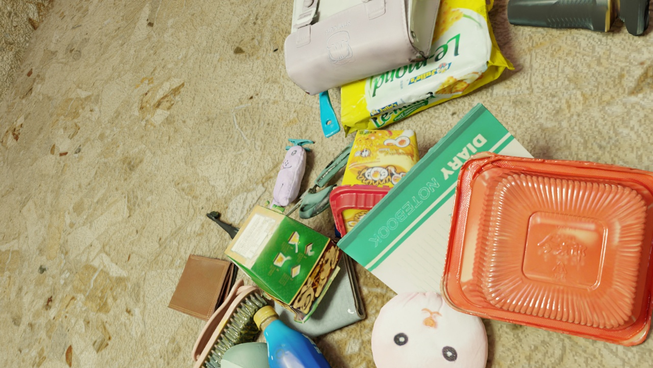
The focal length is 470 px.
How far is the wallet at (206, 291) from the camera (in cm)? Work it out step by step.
Edges: (216, 258), (192, 316)
Actual size ≈ 10.6 cm
Size in the image = sqrt((216 - 192)^2 + (316 - 258)^2) = 63 px
Distance from the camera = focal length * actual size / size in the image = 470 * 10.6 / 63 = 79.1 cm
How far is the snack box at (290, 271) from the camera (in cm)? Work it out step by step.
Edges: (239, 229), (327, 289)
Actual size ≈ 13.9 cm
Size in the image = sqrt((327 - 239)^2 + (289 - 229)^2) = 107 px
Distance from the camera = focal length * actual size / size in the image = 470 * 13.9 / 107 = 61.1 cm
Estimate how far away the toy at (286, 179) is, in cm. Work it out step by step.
Edges: (299, 145), (281, 206)
Actual size ≈ 10.1 cm
Size in the image = sqrt((299 - 281)^2 + (206 - 145)^2) = 64 px
Distance from the camera = focal length * actual size / size in the image = 470 * 10.1 / 64 = 74.2 cm
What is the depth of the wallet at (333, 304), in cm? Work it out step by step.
Edges: (280, 318), (353, 263)
Actual size ≈ 12.5 cm
Size in the image = sqrt((353 - 280)^2 + (318 - 263)^2) = 91 px
Distance from the camera = focal length * actual size / size in the image = 470 * 12.5 / 91 = 64.6 cm
